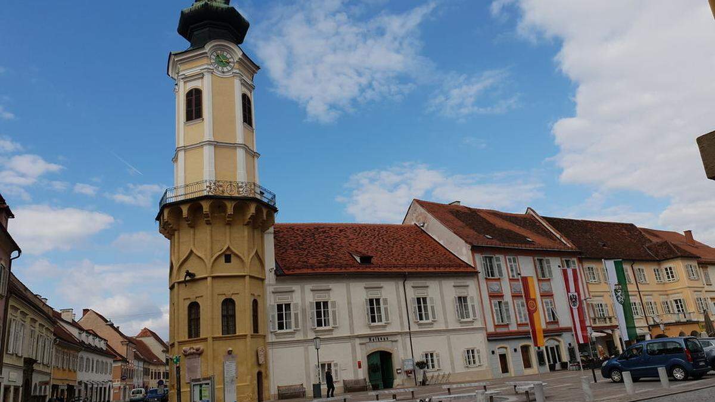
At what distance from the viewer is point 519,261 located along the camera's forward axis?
42.5m

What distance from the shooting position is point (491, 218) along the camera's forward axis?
1890 inches

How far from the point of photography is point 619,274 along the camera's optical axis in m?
37.8

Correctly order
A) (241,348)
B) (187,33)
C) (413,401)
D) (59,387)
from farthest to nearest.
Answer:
(59,387)
(187,33)
(241,348)
(413,401)

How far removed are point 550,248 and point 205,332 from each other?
28.5 m

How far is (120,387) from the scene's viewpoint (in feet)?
237

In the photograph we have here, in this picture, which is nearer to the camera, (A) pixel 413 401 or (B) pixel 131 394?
(A) pixel 413 401

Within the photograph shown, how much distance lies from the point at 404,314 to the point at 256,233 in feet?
37.3

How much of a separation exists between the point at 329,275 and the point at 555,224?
88.4 ft

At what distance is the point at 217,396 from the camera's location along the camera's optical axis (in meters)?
28.9

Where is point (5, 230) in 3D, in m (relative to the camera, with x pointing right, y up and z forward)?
(-17.18, -1.43, 26.39)

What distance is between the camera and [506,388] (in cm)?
2438

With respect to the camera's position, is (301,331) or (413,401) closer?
(413,401)

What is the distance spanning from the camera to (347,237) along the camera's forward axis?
40531 mm

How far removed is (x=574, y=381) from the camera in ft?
86.7

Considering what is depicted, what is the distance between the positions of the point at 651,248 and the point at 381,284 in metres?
33.0

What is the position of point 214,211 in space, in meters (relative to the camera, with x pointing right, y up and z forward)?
(-8.50, -0.64, 32.06)

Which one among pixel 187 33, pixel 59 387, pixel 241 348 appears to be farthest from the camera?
pixel 59 387

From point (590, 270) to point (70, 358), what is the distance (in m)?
47.0

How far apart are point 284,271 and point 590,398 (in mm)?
21386

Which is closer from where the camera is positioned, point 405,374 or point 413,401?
point 413,401

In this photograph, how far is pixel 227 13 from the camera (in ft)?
119

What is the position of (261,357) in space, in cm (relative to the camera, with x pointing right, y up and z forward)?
(-552, -899, 3102)
